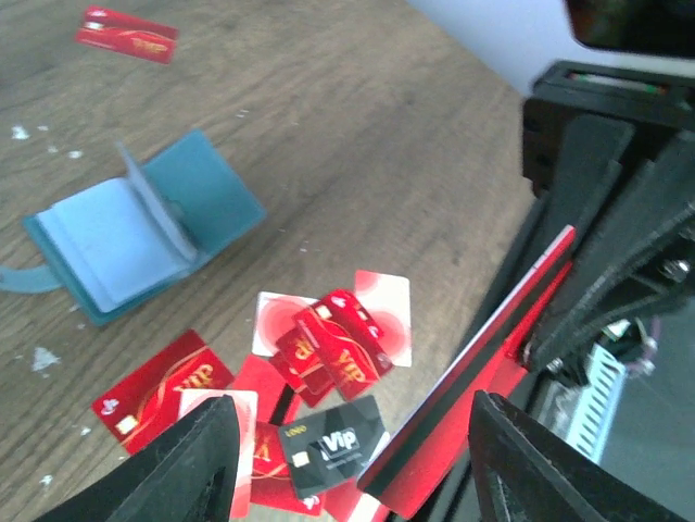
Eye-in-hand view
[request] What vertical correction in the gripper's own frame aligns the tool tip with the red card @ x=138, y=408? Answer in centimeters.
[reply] 15 centimeters down
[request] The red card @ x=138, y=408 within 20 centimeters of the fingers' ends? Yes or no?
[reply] no
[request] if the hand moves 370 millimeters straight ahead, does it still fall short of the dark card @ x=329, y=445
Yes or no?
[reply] no
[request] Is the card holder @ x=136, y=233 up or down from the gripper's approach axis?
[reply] down
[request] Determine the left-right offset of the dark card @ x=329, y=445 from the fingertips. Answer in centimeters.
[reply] 2 centimeters to the left
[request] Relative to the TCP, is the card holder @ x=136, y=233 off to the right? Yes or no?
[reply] no
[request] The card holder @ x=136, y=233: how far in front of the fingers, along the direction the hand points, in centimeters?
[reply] ~24 centimeters
